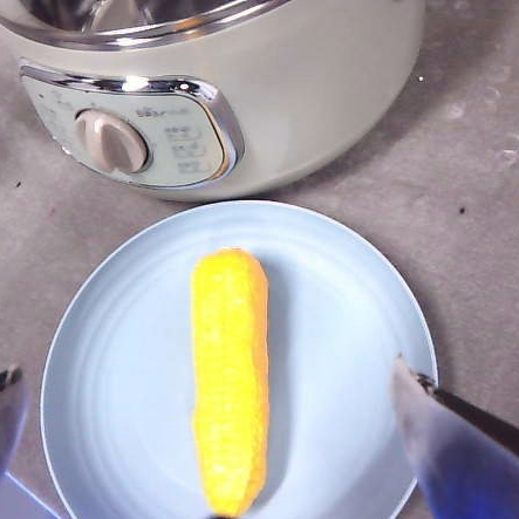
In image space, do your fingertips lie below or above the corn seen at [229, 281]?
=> In the frame, the fingertips are below the corn seen at [229, 281].
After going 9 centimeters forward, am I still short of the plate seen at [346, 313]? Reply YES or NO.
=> YES
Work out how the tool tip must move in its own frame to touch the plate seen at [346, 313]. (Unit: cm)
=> Shift 7.2 centimeters right, 4.7 centimeters down and 14.2 centimeters forward.
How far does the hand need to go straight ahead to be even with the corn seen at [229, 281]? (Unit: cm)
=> About 12.9 centimeters along the axis.
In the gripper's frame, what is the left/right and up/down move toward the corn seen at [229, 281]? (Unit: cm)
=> The alignment correction needed for the corn seen at [229, 281] in the gripper frame is 0.8 centimeters right and 2.4 centimeters down.
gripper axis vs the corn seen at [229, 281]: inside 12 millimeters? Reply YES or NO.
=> NO
